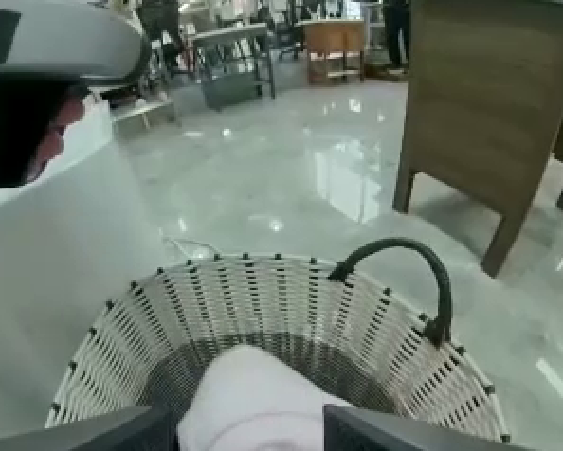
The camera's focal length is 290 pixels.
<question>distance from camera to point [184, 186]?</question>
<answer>About 1520mm from the camera.</answer>
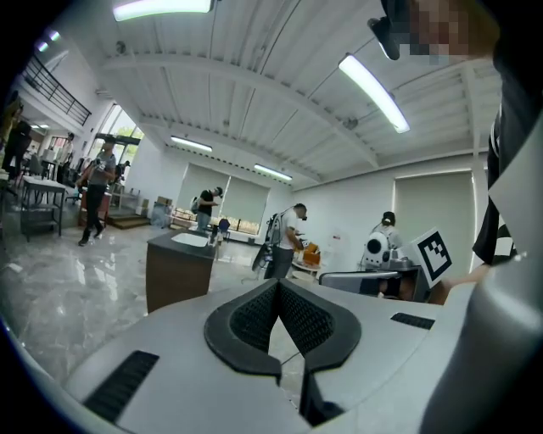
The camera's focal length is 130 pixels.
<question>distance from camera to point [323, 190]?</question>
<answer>About 3953mm from the camera.</answer>
